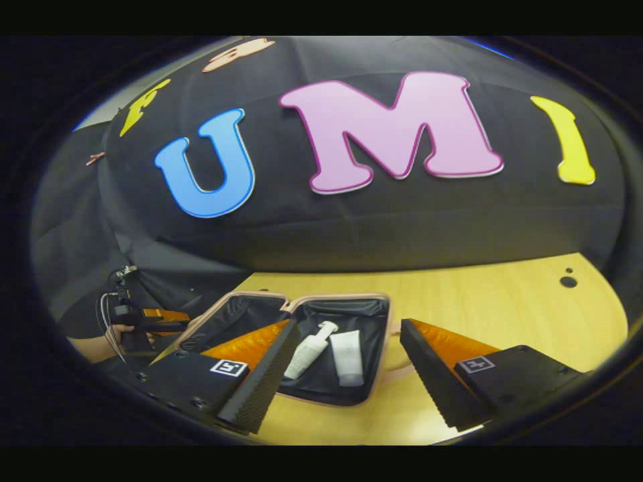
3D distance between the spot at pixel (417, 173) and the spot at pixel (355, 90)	8.2 inches
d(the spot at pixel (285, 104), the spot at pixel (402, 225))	14.5 inches
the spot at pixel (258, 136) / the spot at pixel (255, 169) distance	3.2 inches
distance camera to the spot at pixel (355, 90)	11.2 inches
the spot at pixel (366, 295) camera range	16.3 inches
